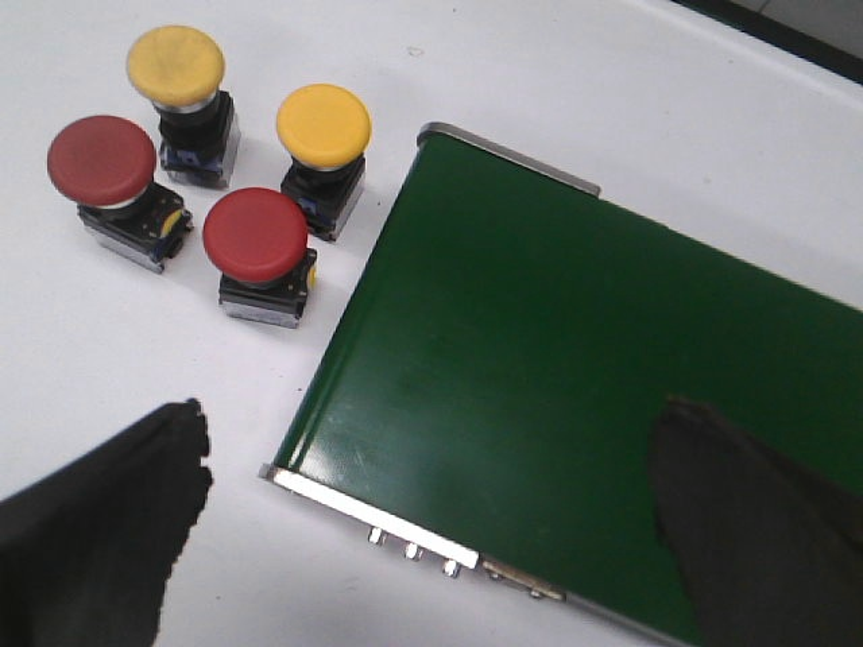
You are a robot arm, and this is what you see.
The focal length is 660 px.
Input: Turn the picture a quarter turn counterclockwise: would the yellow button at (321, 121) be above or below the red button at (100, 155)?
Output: above
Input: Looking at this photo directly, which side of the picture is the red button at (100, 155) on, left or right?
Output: left
